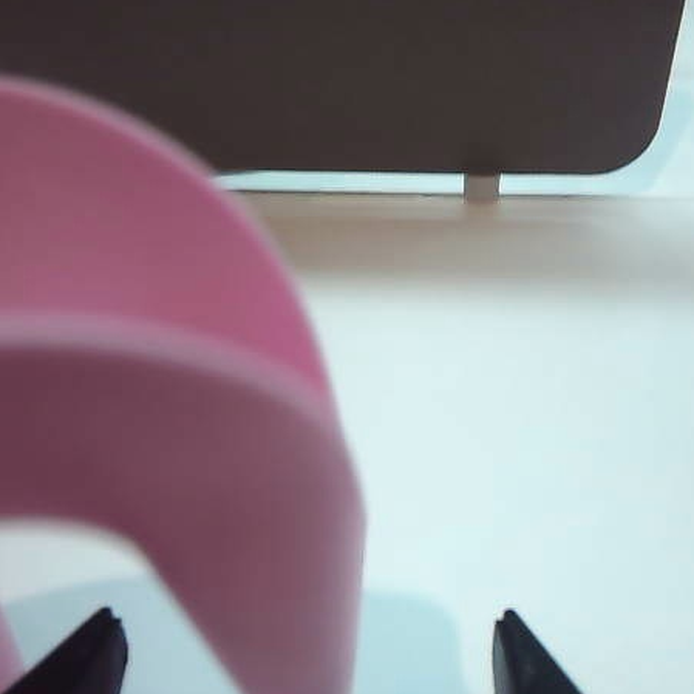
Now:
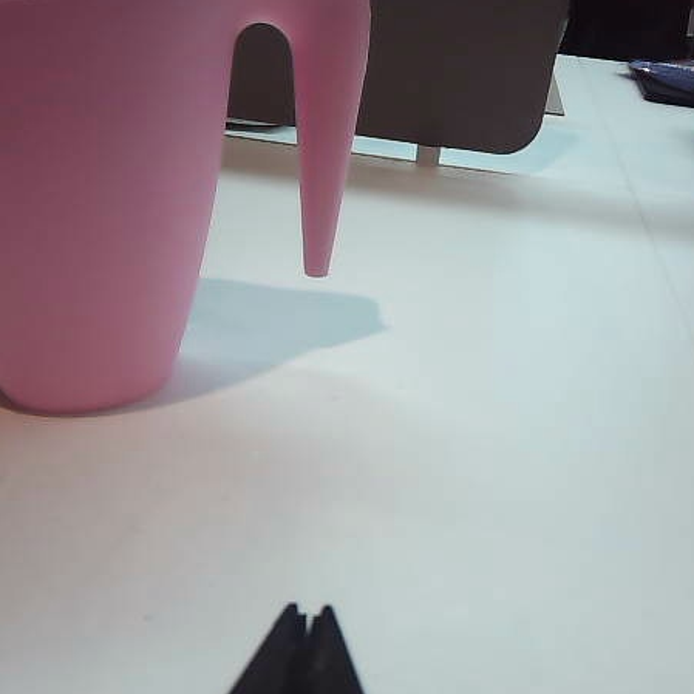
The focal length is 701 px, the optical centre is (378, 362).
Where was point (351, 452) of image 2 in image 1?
out of view
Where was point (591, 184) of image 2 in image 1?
out of view
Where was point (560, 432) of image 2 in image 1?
out of view
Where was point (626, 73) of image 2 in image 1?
out of view
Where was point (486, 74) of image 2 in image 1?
[568, 64]
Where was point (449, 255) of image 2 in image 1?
[549, 427]
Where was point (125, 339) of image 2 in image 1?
out of view
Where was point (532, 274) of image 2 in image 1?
out of view
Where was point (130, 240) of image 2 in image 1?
out of view
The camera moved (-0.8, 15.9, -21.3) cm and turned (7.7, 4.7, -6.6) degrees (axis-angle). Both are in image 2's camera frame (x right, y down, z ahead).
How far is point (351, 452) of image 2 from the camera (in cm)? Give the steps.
Match in image 1: out of view, so can't triangulate
Depth by eye ≈ 33.2 cm
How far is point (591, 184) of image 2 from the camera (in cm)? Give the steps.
Match in image 1: out of view, so can't triangulate
Depth by eye ≈ 69.8 cm
